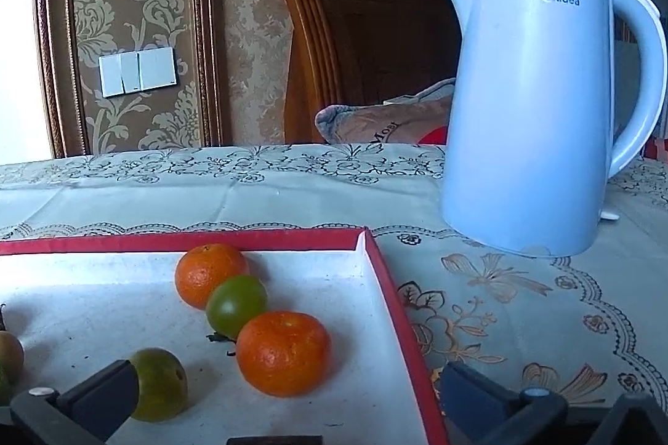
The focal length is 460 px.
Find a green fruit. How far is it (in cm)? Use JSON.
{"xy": [239, 297], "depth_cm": 23.1}
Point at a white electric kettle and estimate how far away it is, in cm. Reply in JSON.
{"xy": [533, 150], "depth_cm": 30.1}
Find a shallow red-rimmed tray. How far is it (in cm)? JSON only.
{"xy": [85, 303], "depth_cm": 27.8}
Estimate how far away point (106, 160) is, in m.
0.597
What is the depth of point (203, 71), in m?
1.016
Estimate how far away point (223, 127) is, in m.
1.146
